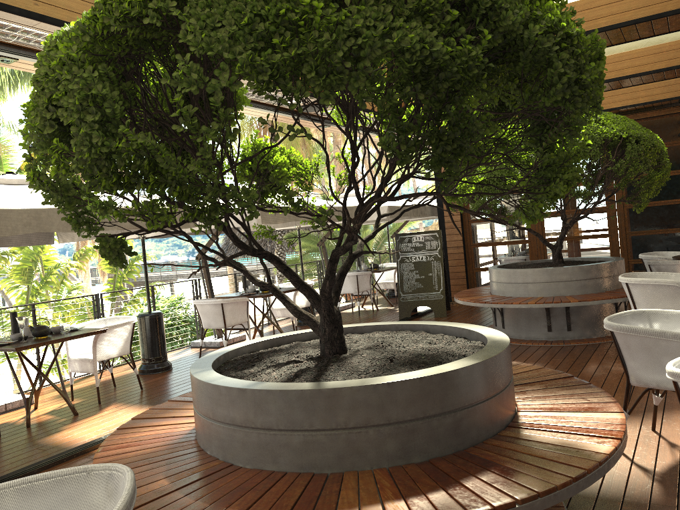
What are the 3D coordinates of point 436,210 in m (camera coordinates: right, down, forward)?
(1.90, -0.88, 11.59)

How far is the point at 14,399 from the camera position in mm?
6055

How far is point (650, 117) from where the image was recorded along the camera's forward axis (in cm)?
930

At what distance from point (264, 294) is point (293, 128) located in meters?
6.43

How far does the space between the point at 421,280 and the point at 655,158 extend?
4.18 meters

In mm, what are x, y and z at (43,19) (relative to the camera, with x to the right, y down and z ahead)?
(-1880, -1494, 3736)

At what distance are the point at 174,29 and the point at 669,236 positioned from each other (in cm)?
933

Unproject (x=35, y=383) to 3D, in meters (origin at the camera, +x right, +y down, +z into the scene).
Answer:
(-2.83, 1.19, 5.53)

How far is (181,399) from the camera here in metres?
3.64

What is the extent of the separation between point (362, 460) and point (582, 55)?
66.4 inches

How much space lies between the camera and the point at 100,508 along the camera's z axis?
1852mm

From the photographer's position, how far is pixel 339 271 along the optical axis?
3.18 meters

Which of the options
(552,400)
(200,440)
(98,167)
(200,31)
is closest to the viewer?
(200,31)

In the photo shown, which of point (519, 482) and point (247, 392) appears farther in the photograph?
point (247, 392)

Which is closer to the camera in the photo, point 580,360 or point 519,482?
point 519,482

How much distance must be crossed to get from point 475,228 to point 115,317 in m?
6.71

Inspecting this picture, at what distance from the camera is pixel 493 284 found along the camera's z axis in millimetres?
7462

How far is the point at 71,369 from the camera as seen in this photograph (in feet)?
20.0

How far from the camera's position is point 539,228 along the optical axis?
10.3 m

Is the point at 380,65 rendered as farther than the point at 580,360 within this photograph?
No

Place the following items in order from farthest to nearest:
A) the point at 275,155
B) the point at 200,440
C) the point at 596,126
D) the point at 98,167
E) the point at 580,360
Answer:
the point at 596,126, the point at 580,360, the point at 275,155, the point at 200,440, the point at 98,167

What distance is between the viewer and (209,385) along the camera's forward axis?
257cm

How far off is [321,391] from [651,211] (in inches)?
346
